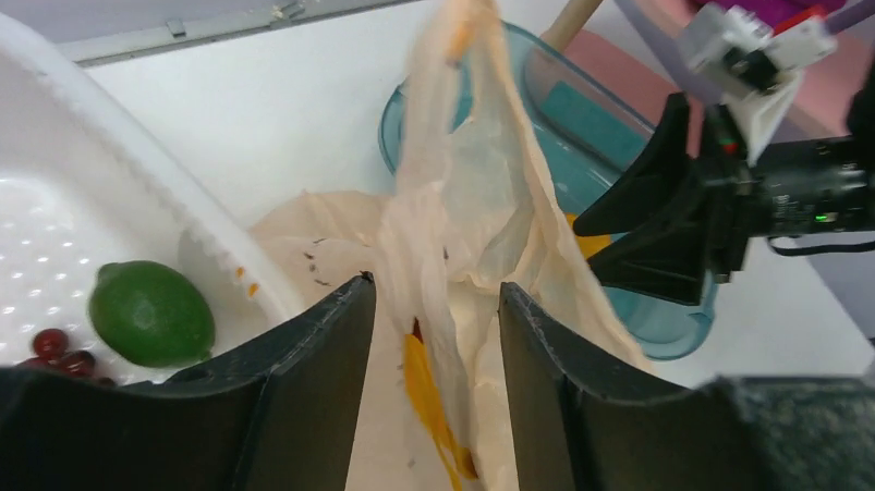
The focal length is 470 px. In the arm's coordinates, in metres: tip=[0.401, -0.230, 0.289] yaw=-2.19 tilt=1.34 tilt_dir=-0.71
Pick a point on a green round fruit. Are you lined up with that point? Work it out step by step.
Green round fruit: at (149, 314)
Spot straight below the gripper: (326, 389)
Gap right in the picture ≈ -0.126 m
Gap up in the picture ≈ 0.033 m
Picture right, in the arm's axes = (cos(yaw), sin(yaw)) = (cos(-2.19), sin(-2.19)) = (-0.580, -0.814)
Picture up, in the arm's axes = (-sin(yaw), cos(yaw)) = (0.814, -0.580)
Move = gap right × picture right + gap up × picture up = -0.126 × (-0.580, -0.814) + 0.033 × (0.814, -0.580) = (0.100, 0.083) m
Goal = tip + move = (0.401, -0.230) + (0.100, 0.083) = (0.501, -0.147) m
Length of the move = √(0.100² + 0.083²) = 0.130 m
Lined up (within 0.02 m)? 0.130 ≥ 0.02, so no
